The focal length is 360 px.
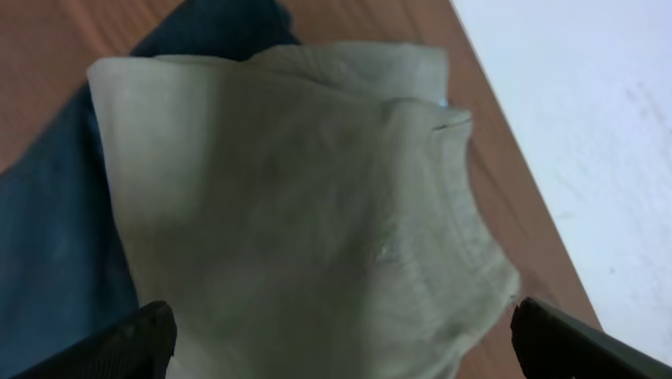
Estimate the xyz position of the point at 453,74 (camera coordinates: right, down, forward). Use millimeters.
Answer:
(133, -129, 403)

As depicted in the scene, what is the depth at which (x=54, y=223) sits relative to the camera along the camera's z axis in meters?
0.200

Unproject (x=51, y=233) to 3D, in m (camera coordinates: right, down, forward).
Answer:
(-0.156, 0.024, 0.199)

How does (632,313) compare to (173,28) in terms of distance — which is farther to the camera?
(632,313)

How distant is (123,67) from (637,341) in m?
0.650

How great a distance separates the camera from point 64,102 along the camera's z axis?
21.0cm

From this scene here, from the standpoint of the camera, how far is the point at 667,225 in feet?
1.203

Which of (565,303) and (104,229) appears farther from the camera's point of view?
(565,303)

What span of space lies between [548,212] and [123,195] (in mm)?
480

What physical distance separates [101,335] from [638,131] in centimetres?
45.0

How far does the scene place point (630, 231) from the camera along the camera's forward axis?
0.396 m

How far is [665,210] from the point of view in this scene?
36.1 cm

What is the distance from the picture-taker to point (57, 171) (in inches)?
7.97

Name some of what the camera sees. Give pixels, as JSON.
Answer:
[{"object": "khaki shorts", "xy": [298, 213]}, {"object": "navy shorts", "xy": [43, 267]}]

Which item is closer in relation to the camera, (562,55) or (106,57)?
(106,57)

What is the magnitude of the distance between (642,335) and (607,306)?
5.1 centimetres

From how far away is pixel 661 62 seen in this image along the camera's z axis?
309mm

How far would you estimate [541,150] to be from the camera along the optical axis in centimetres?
42.3
